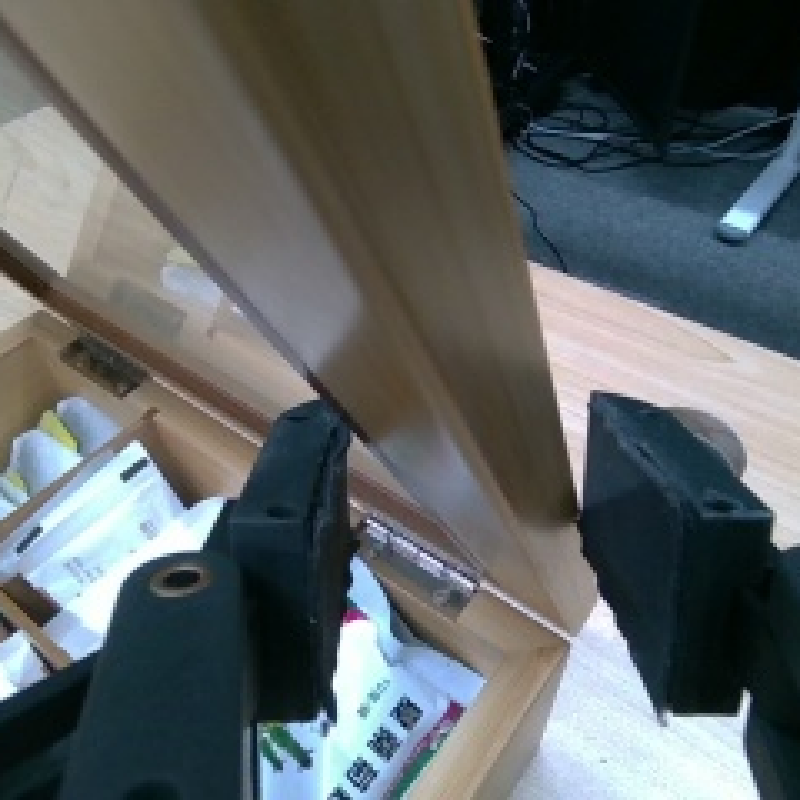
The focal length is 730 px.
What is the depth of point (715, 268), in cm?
149.2
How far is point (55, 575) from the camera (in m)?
0.216
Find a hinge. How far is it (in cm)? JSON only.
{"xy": [448, 585], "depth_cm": 19.4}
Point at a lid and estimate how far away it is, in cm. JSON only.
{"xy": [285, 121], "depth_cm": 3.9}
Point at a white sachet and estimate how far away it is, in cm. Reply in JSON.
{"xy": [75, 408], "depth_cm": 27.1}
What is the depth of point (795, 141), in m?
1.673
